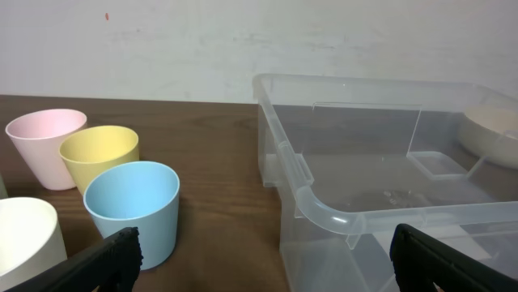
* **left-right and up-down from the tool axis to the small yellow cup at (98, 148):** left: 19.4 cm; down: 6.8 cm
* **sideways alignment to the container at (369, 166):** right: 17.9 cm
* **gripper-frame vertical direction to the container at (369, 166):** down
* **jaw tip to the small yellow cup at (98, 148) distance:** 29.3 cm
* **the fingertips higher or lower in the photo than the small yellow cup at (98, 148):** lower
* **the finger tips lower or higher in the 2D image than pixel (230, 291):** higher
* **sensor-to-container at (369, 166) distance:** 43.4 cm
